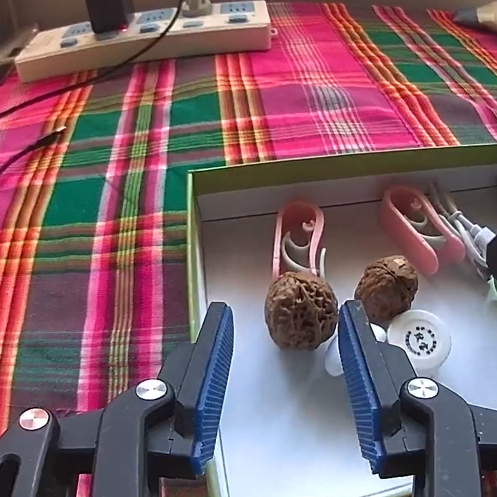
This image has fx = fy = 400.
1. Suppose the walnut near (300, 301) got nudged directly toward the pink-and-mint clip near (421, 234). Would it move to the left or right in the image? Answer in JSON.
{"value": "right"}
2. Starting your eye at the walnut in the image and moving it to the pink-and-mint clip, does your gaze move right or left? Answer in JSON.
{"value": "right"}
